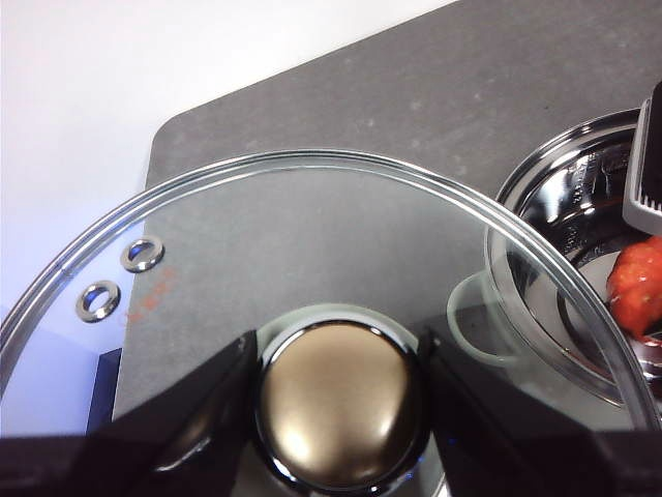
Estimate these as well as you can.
### How much distance separates the camera from the steamer located at (564, 224)? Give it in centimetres. Just the number.
40.3

### How much distance separates the camera from the spot at (345, 33)? Give it in centimetres. Just the number.
79.9

### How much distance separates the camera from the pumpkin located at (639, 286)? Give it in centimetres. Just the number.
33.4

### How much distance separates the camera from the spot at (133, 129)? Give it in centimetres. Just the number.
86.5

### How much distance separates the camera from the spot at (5, 209)? Give it in centimetres. Just the number.
87.9

### How much distance separates the camera from the spot at (437, 163)? Give it in centimetres. Just the number.
59.7

### Tell me how far into the scene the spot at (196, 404) sits, measured from the camera. Give it in centimetres. Just the number.
8.9

